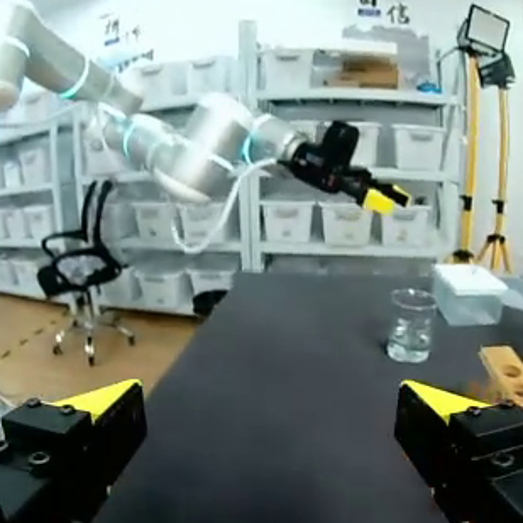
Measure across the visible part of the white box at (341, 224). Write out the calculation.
Physical size ≈ 25.0 cm
Endpoints: (324, 224), (371, 224)
Size in the image = 371 - 324 = 47 px
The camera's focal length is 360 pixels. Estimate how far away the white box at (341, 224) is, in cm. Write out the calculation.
Depth = focal length · physical size / size in the image = 360 · 25.0 / 47 = 191.5 cm
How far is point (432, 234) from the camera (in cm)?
208.7
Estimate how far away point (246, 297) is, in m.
0.679
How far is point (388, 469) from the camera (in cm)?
26.6
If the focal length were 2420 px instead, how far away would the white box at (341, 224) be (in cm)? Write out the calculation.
Depth = focal length · physical size / size in the image = 2420 · 25.0 / 47 = 1287.2 cm
